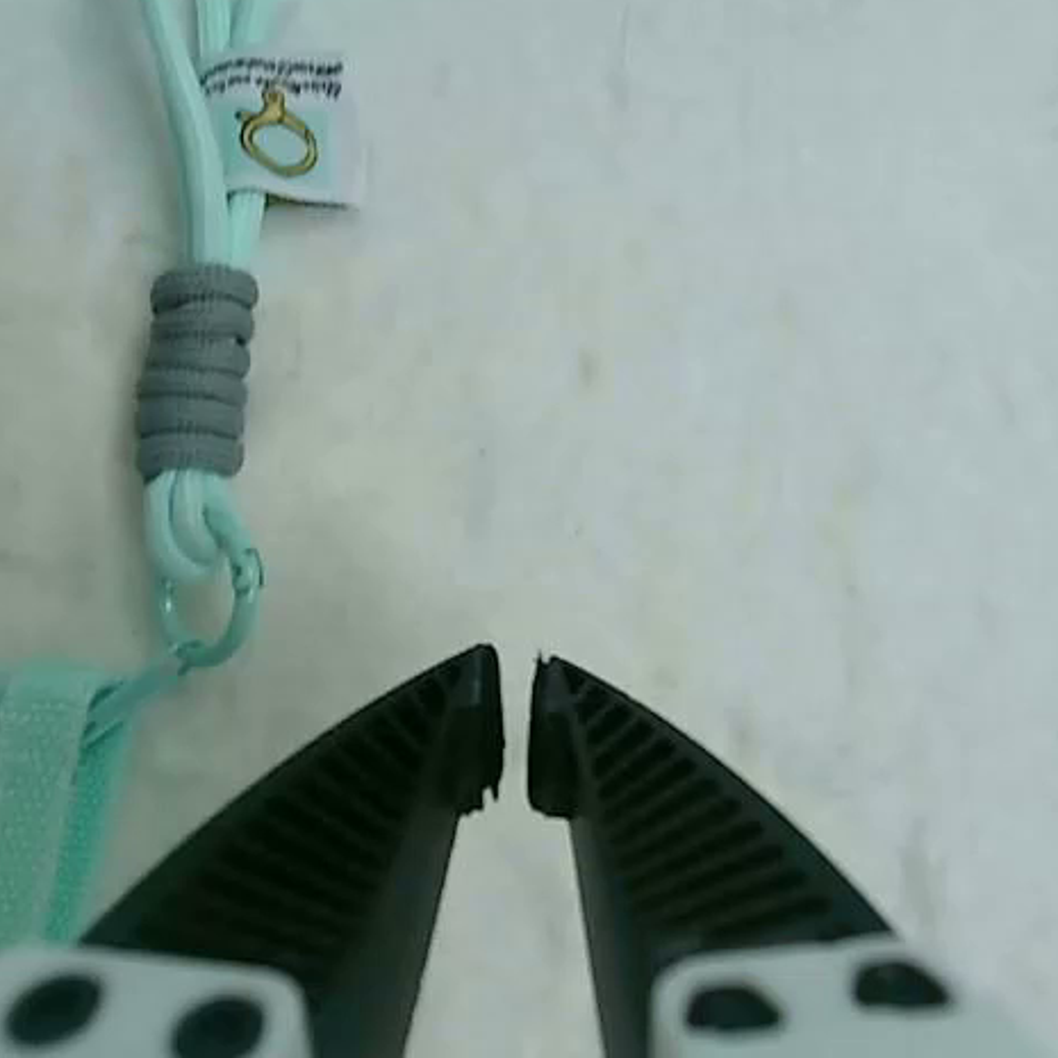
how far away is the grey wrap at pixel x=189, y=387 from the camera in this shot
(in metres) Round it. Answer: Estimated at 0.18 m.
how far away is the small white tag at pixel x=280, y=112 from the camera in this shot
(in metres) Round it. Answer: Estimated at 0.20 m.
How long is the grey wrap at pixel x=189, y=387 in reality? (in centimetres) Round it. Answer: 4 cm or so.
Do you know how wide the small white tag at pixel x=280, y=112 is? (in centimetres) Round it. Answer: Close to 3 cm.
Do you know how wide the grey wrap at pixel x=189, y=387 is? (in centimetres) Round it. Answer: Close to 2 cm.
